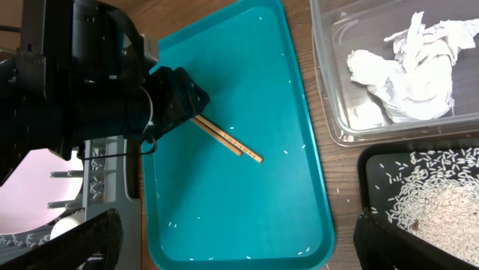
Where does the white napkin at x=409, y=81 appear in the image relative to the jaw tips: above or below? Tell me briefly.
In the image, the white napkin at x=409, y=81 is above the jaw tips.
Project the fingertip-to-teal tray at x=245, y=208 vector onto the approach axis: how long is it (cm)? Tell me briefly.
Looks like 20.9 centimetres.
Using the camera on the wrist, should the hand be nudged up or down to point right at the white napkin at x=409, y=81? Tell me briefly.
Up in the wrist-cam view.
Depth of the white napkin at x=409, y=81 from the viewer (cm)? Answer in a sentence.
It's 25.9 centimetres away.
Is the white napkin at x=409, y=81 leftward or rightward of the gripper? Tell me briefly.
Right, as far as I can tell.
